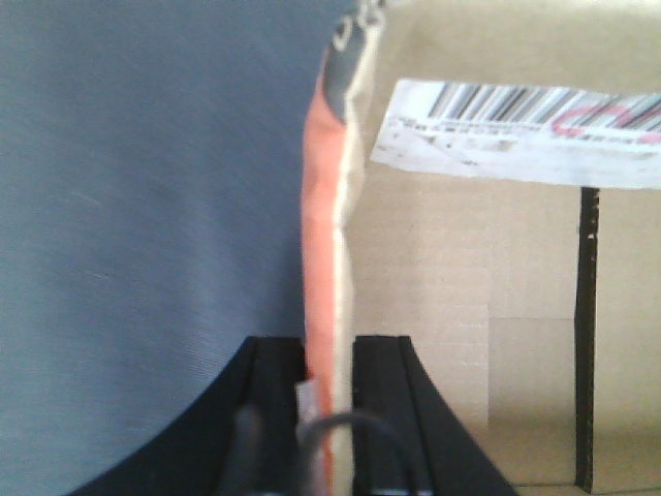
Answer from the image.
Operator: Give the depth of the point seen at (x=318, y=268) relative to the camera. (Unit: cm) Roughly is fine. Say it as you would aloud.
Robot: Nine centimetres.
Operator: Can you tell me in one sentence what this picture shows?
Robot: It shows a close-up of brown cardboard with a white barcode label, next to a blurry dark blue surface, with black gripper parts at the bottom.
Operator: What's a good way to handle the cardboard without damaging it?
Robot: Grip it gently, without crushing it.
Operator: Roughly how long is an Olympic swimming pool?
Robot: 50 metres
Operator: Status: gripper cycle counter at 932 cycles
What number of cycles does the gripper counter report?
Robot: The gripper counter reports 932 cycles.
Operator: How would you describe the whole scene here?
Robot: Brown cardboard fills the right side, with a white barcode label near the top and a dark gap running down it. A blurry dark blue surface takes up the left, and an orange-red and cream edge runs down the middle. Black gripper parts reach in from the bottom.
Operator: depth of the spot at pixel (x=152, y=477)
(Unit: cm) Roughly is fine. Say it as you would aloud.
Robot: Seven centimetres.
